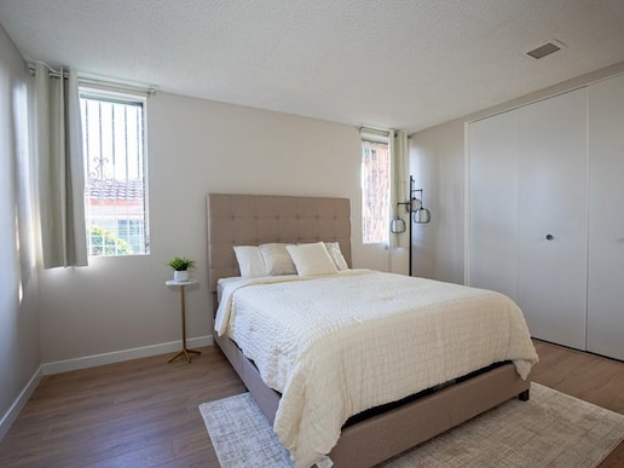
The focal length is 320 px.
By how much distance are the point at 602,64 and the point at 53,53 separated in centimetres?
430

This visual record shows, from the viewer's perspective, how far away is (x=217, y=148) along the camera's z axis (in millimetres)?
3316

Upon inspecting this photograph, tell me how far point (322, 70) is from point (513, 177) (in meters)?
2.29

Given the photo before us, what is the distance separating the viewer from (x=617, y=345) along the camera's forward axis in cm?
267

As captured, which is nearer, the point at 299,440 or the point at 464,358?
the point at 299,440

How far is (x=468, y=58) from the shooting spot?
8.23ft

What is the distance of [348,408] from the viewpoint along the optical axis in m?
1.40

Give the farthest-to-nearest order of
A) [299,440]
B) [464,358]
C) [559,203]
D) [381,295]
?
1. [559,203]
2. [381,295]
3. [464,358]
4. [299,440]

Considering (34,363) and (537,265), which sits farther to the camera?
(537,265)

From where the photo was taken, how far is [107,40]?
7.44 ft

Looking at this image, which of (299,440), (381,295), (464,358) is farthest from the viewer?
(381,295)

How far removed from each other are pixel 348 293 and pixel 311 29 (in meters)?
1.77

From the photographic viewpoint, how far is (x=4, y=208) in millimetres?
2043

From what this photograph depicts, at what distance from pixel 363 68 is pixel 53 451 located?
3.22 metres

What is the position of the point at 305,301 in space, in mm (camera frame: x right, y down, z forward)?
(-39, 423, 2012)

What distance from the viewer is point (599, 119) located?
2.72 meters

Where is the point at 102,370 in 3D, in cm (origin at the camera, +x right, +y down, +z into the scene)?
(-175, 114, 275)

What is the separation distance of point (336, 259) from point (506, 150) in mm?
2169

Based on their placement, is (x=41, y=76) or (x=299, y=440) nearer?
(x=299, y=440)

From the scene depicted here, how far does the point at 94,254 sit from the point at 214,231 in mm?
1014

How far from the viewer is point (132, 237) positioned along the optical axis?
3.03 m

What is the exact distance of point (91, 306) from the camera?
2834 millimetres

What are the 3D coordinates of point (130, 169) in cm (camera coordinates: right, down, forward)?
(-166, -58, 301)
